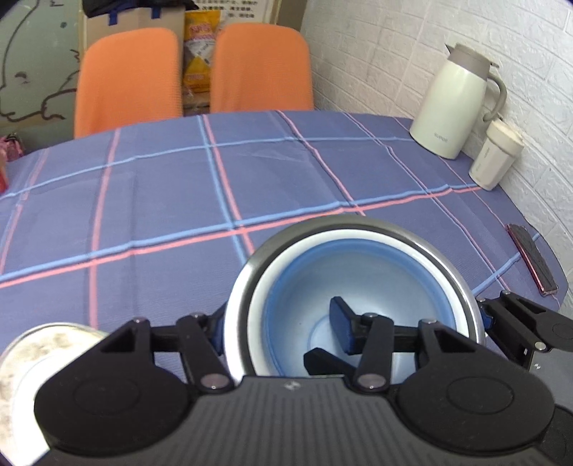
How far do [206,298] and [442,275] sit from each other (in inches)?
6.86

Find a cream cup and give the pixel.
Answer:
[496,158]

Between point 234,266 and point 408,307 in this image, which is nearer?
point 408,307

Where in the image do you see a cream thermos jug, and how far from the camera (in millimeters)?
(455,108), 420 millimeters

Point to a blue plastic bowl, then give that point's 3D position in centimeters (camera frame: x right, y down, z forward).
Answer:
(362, 287), at (4.4, 3.2, 16.7)

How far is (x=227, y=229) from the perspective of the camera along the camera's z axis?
258 mm

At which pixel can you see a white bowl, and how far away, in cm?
[258,298], 12.1 cm

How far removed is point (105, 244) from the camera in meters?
0.214

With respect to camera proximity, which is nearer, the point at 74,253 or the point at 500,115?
the point at 74,253

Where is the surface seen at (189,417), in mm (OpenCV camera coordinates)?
(-23, 39, 46)

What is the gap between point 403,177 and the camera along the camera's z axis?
1.292 feet

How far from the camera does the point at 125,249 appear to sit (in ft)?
0.710

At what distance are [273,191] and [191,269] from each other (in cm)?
13.6

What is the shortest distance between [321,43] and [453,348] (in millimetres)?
1233

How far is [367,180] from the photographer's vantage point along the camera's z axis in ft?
1.193

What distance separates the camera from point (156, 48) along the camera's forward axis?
55.2 cm

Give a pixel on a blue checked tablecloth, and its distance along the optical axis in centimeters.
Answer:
(161, 186), 28.0 centimeters

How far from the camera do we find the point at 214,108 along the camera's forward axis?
2.470 feet

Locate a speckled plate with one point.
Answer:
[43, 344]

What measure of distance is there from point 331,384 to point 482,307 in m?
0.128

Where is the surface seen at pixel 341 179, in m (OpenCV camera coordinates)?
(0.062, -0.079, 0.349)

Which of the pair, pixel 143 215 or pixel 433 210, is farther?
pixel 433 210

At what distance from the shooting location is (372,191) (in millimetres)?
347
